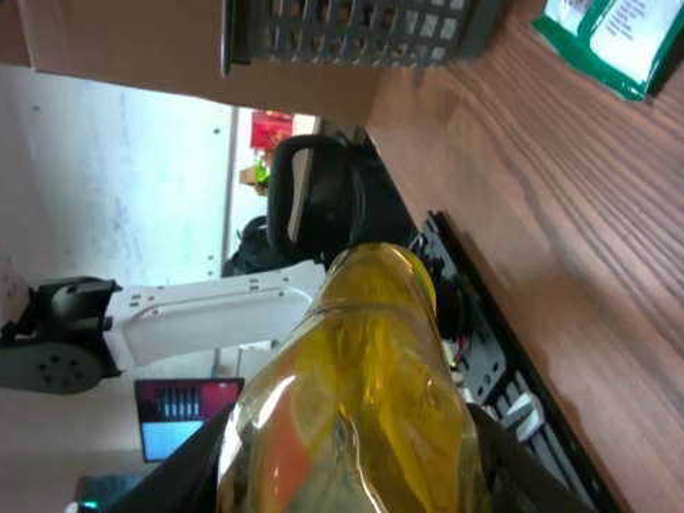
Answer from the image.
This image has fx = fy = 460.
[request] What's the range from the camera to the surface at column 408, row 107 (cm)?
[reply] Depth: 71.0 centimeters.
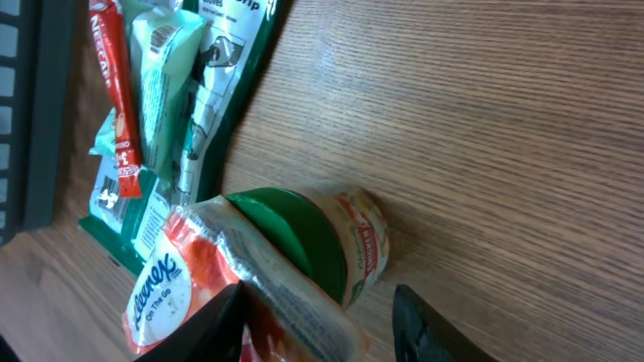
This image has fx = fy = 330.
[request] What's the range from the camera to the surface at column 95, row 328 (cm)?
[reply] Depth: 34.6 centimeters.
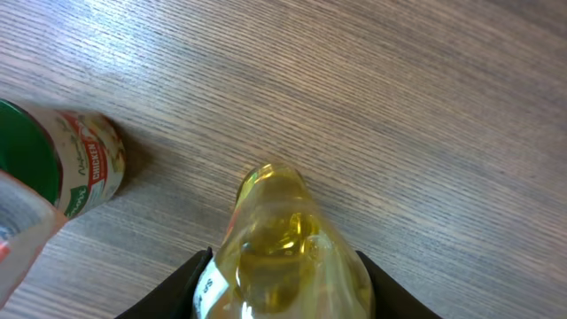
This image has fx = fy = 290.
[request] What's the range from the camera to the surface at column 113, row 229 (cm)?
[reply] Depth: 18.6 centimeters.
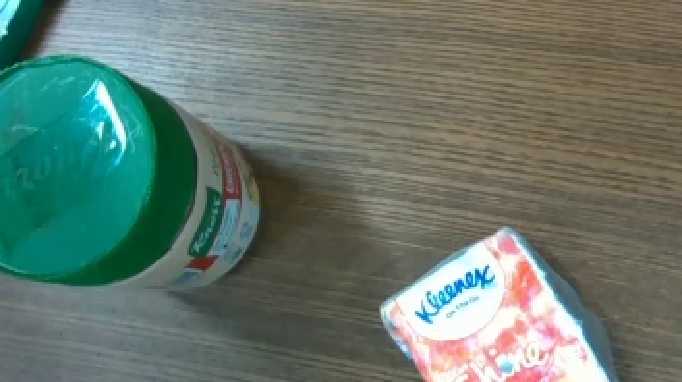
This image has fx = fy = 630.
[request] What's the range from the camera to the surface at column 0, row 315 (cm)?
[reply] Depth: 27.8 centimeters.
